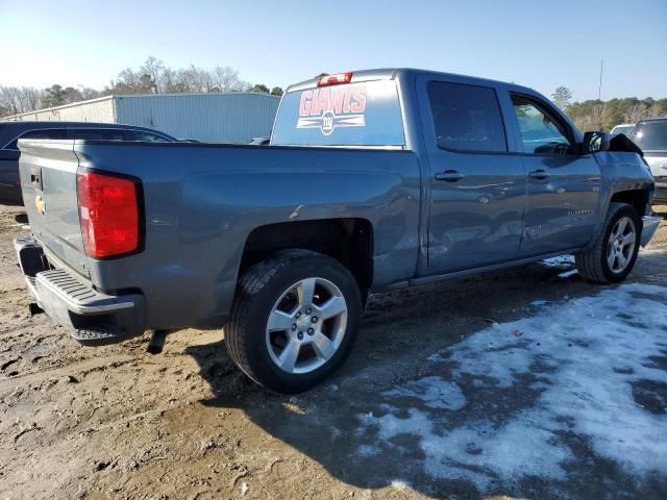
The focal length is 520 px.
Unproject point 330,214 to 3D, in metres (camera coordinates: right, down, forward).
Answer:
(-0.02, -0.22, 3.11)

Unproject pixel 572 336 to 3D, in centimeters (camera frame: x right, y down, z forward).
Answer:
(190, 69, 411)

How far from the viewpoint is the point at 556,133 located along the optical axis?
4.83 m

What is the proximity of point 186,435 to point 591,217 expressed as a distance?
4.27 m

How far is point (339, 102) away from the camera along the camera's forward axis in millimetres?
4203

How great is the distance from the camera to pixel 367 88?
3906mm

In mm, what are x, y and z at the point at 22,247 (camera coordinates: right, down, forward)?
(-2047, -17, 3408)

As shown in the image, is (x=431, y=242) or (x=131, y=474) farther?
(x=431, y=242)

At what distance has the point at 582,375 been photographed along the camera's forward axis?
3.43m

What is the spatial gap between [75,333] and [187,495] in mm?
935

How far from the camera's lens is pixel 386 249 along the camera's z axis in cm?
344

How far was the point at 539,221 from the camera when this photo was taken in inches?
178

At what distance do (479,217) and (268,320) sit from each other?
75.1 inches

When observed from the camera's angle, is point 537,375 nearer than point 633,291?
Yes

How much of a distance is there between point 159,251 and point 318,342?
1.16 metres

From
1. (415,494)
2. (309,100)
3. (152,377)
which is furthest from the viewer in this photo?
(309,100)

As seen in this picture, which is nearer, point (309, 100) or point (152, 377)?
point (152, 377)

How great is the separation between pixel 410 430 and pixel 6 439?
214 cm

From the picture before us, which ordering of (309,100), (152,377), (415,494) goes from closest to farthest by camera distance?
(415,494)
(152,377)
(309,100)

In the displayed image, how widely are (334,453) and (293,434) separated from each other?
0.28m

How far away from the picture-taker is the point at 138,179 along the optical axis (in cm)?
241

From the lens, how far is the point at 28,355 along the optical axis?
12.3ft

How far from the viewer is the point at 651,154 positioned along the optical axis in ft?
33.6
